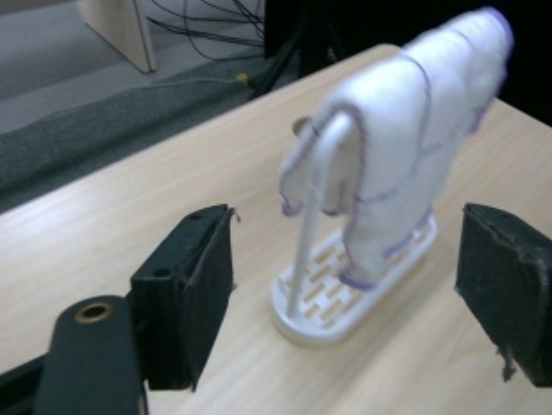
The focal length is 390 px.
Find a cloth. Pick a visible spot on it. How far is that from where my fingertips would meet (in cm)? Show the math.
Where the fingertips would meet: pixel (349, 228), depth: about 11.4 cm
Cloth: pixel (415, 102), depth: about 16.7 cm
Ahead = object depth - fingertip depth = 16.7 - 11.4 = 5.3 cm
Right of the fingertips: about 3.3 cm
Down from the fingertips: about -5.0 cm
Straight-line distance = sqrt(ahead^2 + right^2 + down^2) = sqrt(5.3^2 + 3.3^2 + (-5.0)^2) = 8.0 cm
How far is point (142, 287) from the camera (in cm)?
6.6
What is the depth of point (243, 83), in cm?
156.2
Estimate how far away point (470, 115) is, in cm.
22.4
